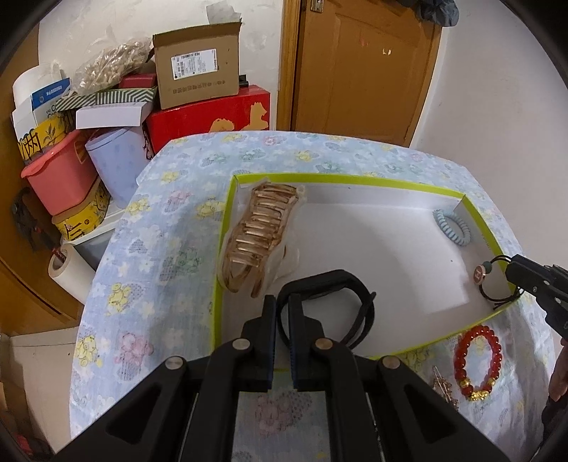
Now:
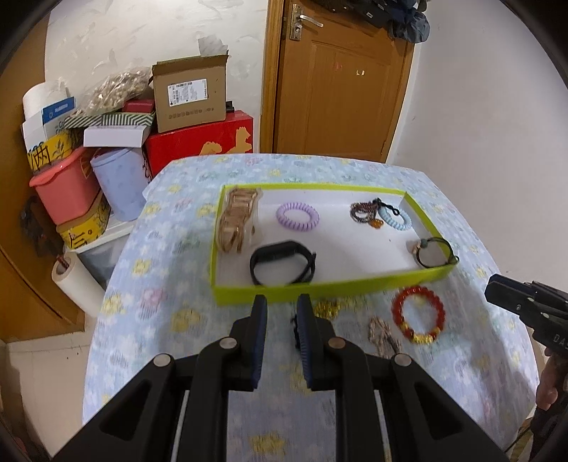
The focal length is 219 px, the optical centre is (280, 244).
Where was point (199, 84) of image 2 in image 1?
[208, 54]
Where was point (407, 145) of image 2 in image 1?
[432, 132]
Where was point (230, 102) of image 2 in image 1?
[243, 76]
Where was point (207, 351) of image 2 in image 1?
on the gripper
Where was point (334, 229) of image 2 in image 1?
[389, 244]
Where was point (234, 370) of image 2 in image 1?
on the gripper
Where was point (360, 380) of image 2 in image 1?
on the gripper
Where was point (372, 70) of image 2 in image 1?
[399, 50]
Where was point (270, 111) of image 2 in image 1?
[288, 86]
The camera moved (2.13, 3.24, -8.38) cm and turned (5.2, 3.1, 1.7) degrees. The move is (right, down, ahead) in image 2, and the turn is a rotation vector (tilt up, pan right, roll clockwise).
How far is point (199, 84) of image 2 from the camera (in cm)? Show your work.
Match in image 1: (208, 54)
Lens distortion: too large to triangulate
Estimated depth ~ 52.9 cm
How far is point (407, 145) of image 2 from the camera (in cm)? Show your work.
Match in image 1: (432, 132)
Lens distortion: too large to triangulate
Estimated depth ~ 118.8 cm
